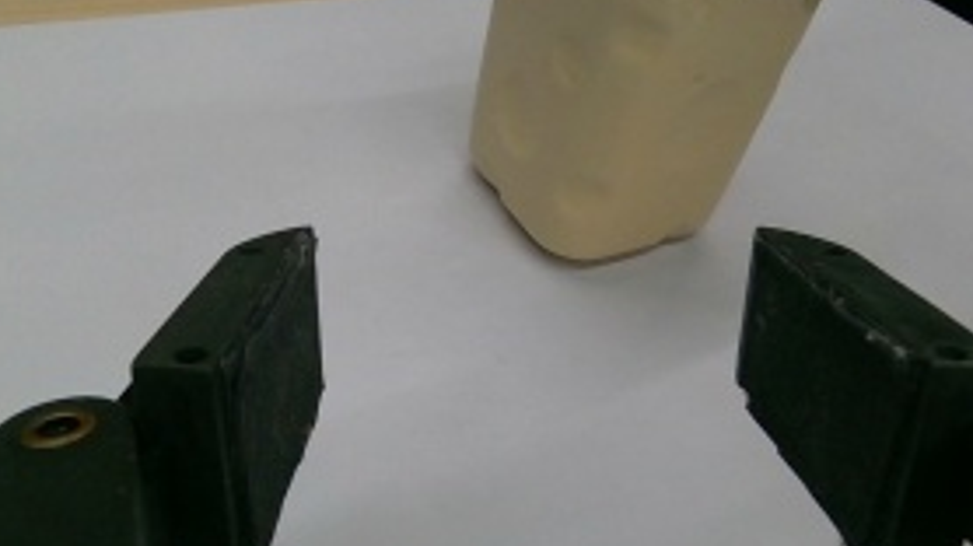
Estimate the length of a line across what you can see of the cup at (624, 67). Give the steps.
Actual span ~ 9.7 cm
Opposite edges: (494, 3), (751, 131)
Apparent span = sqrt((751 - 494)**2 + (131 - 3)**2) = 287 px
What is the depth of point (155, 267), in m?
0.249
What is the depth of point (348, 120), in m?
0.325
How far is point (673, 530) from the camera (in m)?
0.212
